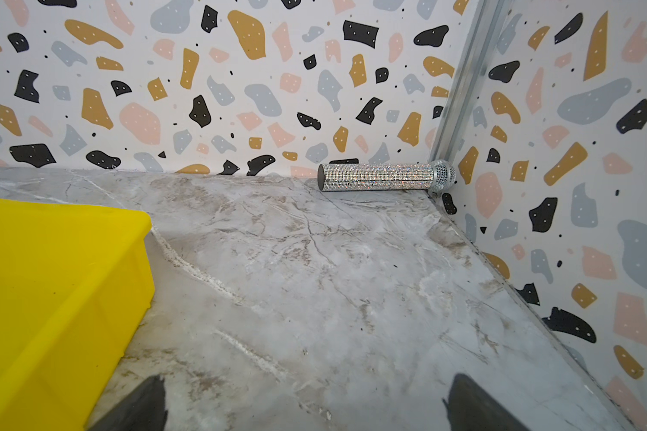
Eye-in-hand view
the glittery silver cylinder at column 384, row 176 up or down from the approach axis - Down
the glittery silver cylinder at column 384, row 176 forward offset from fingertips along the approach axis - 0.370 m
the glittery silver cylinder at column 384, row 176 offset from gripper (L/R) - Right by 0.123 m
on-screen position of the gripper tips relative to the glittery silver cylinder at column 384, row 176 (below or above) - Below
